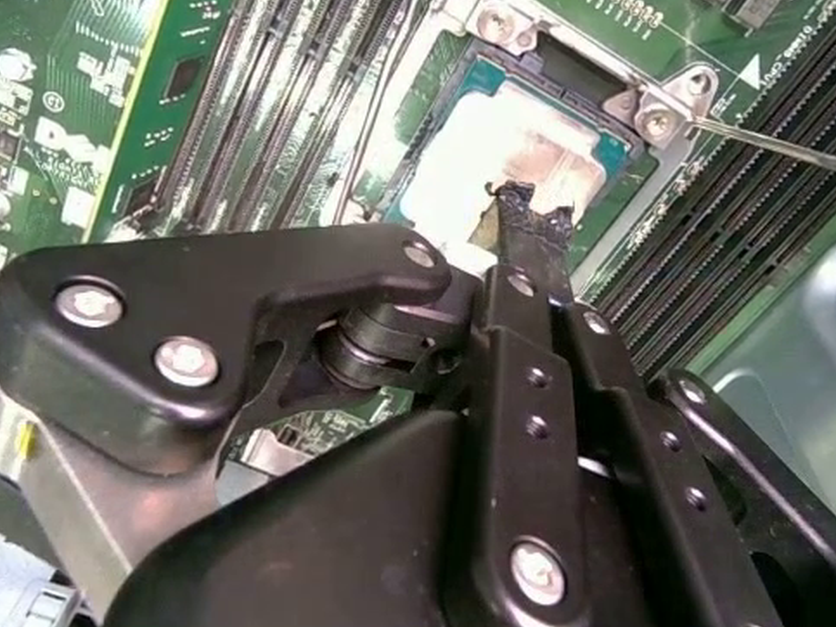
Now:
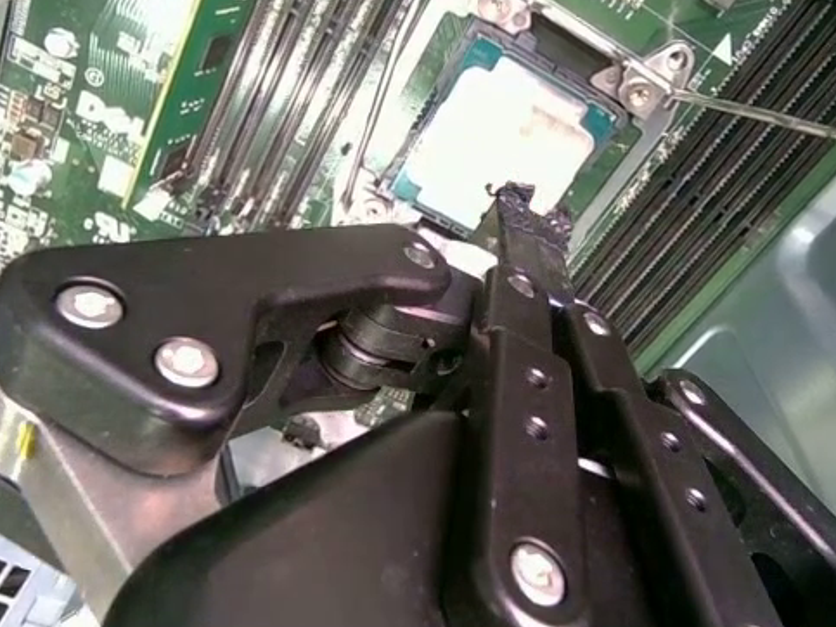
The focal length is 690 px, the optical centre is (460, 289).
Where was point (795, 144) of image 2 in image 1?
[827, 176]
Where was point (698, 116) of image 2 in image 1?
[721, 146]
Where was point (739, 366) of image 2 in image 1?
[762, 410]
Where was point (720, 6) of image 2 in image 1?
[749, 24]
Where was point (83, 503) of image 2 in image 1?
on the gripper
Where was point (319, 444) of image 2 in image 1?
hidden
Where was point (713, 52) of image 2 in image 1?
[740, 75]
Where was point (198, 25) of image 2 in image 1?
[160, 47]
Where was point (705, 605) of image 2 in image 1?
on the gripper
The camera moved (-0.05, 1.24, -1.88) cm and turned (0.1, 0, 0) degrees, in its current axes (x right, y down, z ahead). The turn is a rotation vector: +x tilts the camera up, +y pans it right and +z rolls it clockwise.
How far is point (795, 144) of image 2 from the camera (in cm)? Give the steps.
In image 1: (827, 176)
Lens distortion: small
Without the rotation = (827, 176) rotated by (-0.1, 0, 0) degrees = (827, 177)
Shift in y = 177 − 144 = 33 px
Pixels from centre = 177 − 289 = -112 px
Depth = (focal length × move down − pixels from centre × move ahead) / shift = (690 × 1.24 − (-112) × (-1.88)) / 33 = (855.6 − 210.56) / 33 = 645.04 / 33 = 19.5 cm
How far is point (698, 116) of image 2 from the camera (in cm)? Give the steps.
In image 1: (721, 146)
Lens distortion: small
Without the rotation = (721, 146) rotated by (-0.1, 0, 0) degrees = (721, 147)
Shift in y = 147 − 116 = 31 px
Pixels from centre = 147 − 289 = -142 px
Depth = (focal length × move down − pixels from centre × move ahead) / shift = (690 × 1.24 − (-142) × (-1.88)) / 31 = (855.6 − 266.96) / 31 = 588.64 / 31 = 19.0 cm
